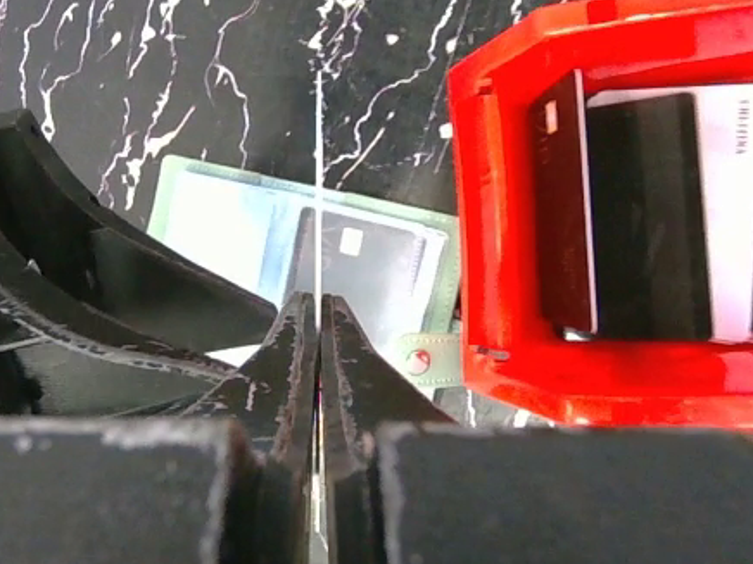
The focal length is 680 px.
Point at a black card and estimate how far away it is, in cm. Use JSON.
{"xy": [645, 173], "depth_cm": 23.6}
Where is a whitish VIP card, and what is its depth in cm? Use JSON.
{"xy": [733, 112], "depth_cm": 22.3}
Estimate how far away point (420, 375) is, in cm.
28.3
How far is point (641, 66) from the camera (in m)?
0.221
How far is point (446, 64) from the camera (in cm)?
28.6
